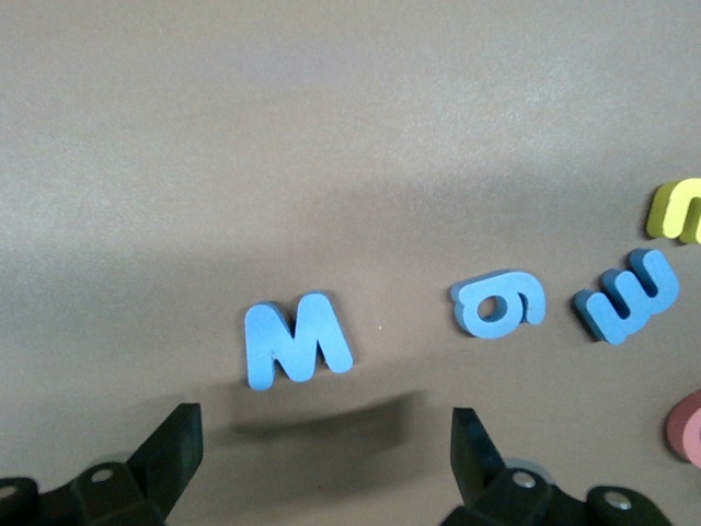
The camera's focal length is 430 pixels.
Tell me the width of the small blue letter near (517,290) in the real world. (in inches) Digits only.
1.0
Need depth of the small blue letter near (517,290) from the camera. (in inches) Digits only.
6.2
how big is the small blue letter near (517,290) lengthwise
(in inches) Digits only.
1.4
